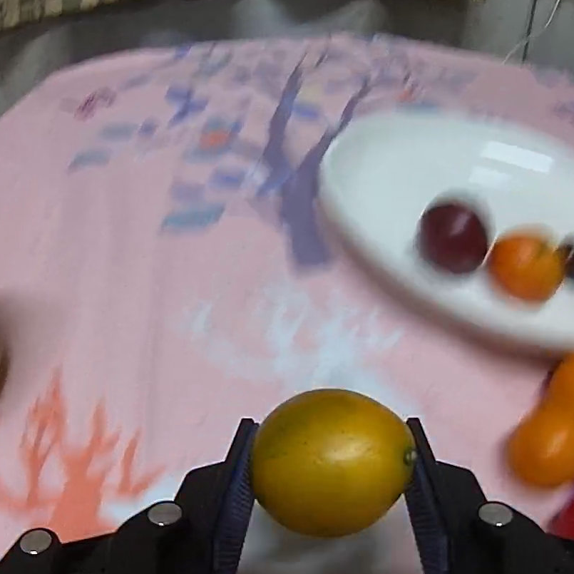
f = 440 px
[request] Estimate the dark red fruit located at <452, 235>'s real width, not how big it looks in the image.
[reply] 3.8 centimeters.
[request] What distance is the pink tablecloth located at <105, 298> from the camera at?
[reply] 21.4 centimeters.
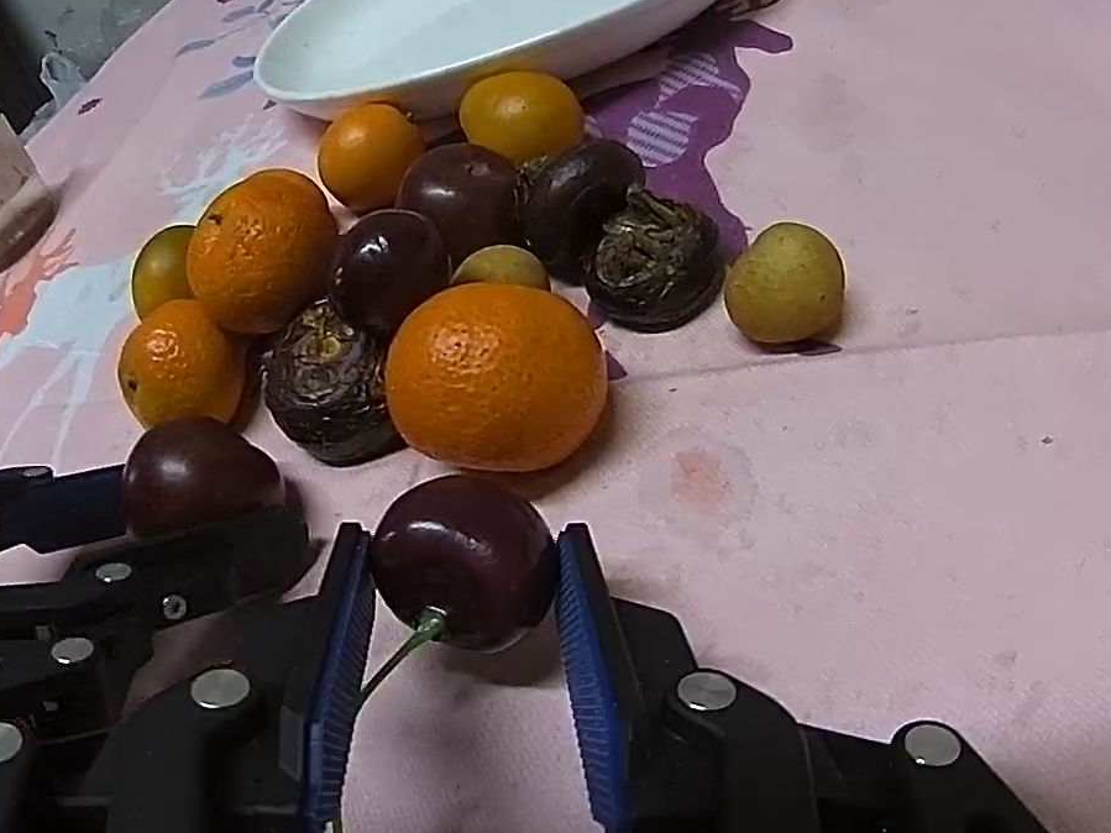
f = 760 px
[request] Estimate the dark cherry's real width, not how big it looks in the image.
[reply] 2.8 centimeters.
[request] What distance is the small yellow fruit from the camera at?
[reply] 14.9 centimeters.
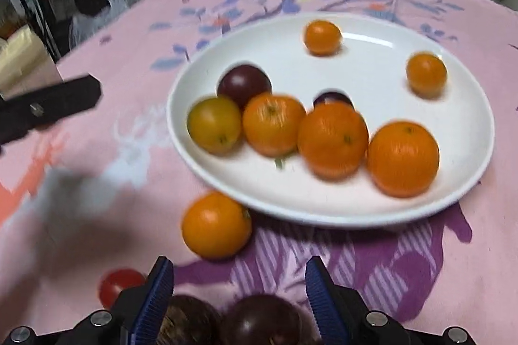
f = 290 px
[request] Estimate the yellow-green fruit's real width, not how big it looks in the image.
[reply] 3.6 centimeters.
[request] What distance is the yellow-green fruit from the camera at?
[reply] 17.9 centimeters.
